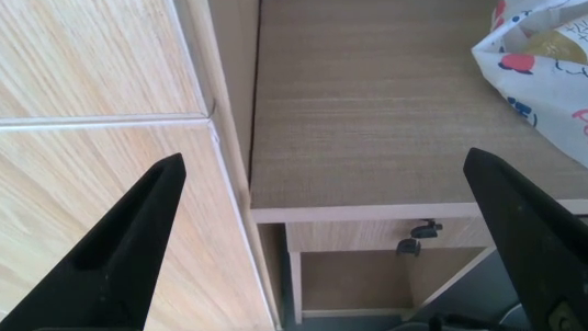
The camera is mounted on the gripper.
Operator: Using depth, how far is the surface at x=436, y=148 from the surface at x=199, y=295? [millimetres]
Robot: The vector from the surface at x=436, y=148 to the surface at x=199, y=295 has a length of 407 mm.
Operator: Report the depth value at the surface at x=199, y=295. [millimetres]
Robot: The camera sees the surface at x=199, y=295 at a depth of 548 mm.
Operator: For the surface at x=459, y=80 and the surface at x=25, y=111, whose distance to the camera is larger?
Robot: Between the surface at x=459, y=80 and the surface at x=25, y=111, the object deeper in the scene is the surface at x=459, y=80.
Operator: Checking: how far is the surface at x=459, y=80 from the surface at x=318, y=196? [millimetres]
Robot: The surface at x=459, y=80 and the surface at x=318, y=196 sit about 223 mm from each other.
